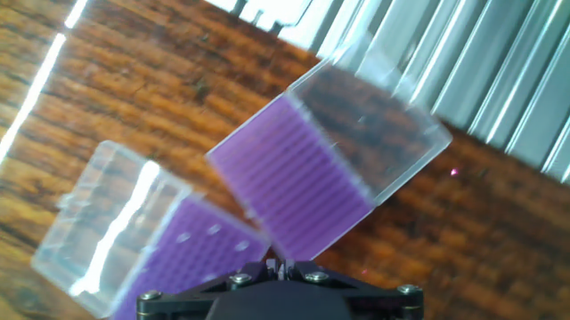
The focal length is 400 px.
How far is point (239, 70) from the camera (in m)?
0.371
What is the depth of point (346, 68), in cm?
36.9
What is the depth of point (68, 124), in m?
0.371
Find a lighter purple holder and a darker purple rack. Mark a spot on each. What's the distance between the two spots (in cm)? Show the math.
Lighter purple holder: at (183, 258), depth ≈ 32.8 cm
Darker purple rack: at (289, 186), depth ≈ 32.8 cm
Difference in the image plane ≈ 10.5 cm
Depth difference = 32.8 - 32.8 = 0.0 cm
Total distance = √(difference in the image plane² + depth difference²) = √(10.5² + 0.0²) = 10.5 cm
